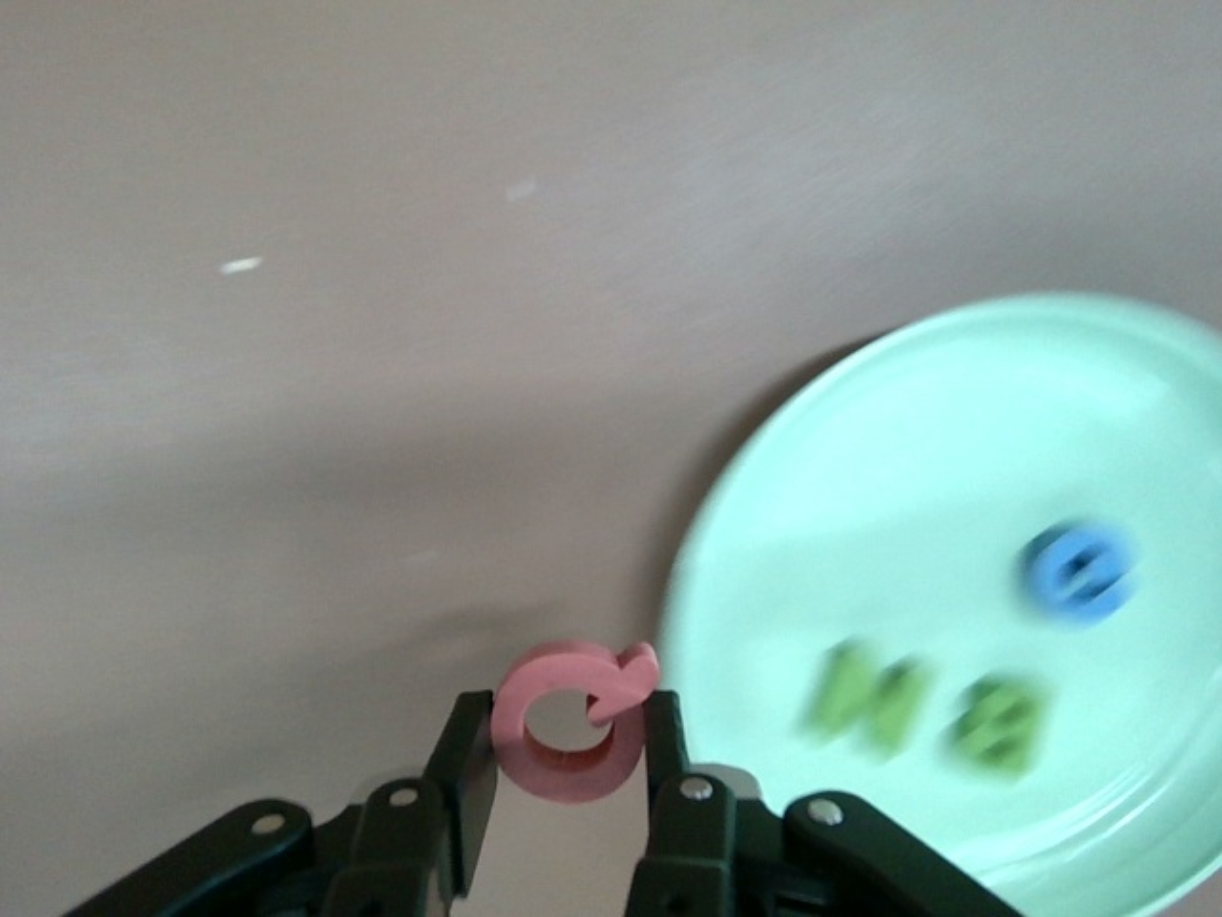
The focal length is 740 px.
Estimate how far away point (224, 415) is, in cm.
21.3
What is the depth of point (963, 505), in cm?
22.3
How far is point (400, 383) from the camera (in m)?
0.21
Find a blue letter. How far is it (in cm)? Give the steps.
Location: (1079, 572)
Opposite edges: (1024, 573), (1127, 573)
Apparent span = 1127 - 1024 = 103 px
Actual span ~ 3.2 cm
Depth = focal length * actual span / apparent span = 740 * 3.2 / 103 = 23.0 cm
